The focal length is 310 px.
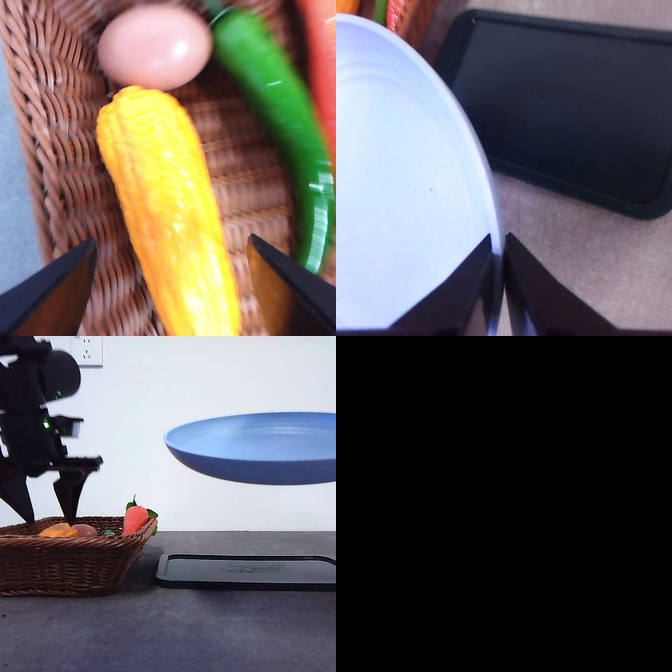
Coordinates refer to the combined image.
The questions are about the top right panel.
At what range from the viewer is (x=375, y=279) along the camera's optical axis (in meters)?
0.174

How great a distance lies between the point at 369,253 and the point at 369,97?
3.37 inches

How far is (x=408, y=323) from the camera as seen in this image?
0.066 meters

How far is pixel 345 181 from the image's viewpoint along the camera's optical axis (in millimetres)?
182

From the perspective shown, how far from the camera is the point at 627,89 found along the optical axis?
0.280 meters

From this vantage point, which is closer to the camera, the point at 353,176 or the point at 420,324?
the point at 420,324

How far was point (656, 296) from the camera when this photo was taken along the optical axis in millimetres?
241

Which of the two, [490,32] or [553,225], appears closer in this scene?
[553,225]

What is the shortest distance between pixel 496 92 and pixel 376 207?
19.4 cm

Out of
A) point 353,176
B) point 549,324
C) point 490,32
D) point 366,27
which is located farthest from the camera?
point 490,32

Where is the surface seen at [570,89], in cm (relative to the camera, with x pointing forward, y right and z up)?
(29.8, 6.3, 7.4)

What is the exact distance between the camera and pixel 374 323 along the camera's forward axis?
170mm

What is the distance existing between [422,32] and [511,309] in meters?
0.348

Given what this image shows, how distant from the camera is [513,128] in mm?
310

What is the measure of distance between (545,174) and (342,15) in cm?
20.0

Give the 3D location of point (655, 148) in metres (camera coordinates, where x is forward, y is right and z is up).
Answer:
(0.262, 0.124, 0.016)

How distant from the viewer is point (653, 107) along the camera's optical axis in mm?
269
